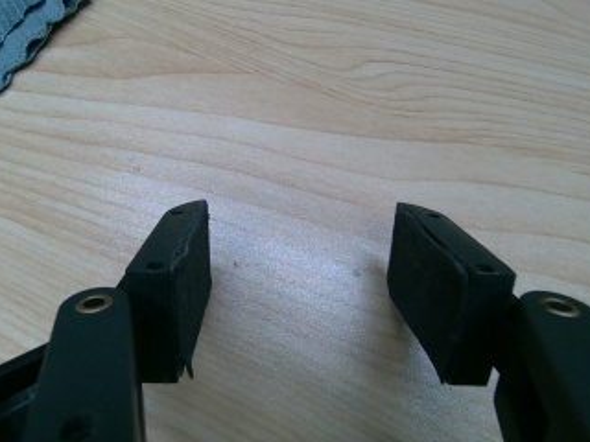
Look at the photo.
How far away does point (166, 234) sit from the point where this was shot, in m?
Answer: 0.077
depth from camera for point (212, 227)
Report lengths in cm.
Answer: 11.5
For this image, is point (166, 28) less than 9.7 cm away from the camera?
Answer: nope
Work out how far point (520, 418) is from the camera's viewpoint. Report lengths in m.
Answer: 0.063
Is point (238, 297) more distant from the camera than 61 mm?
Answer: yep
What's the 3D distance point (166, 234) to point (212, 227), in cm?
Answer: 3.9
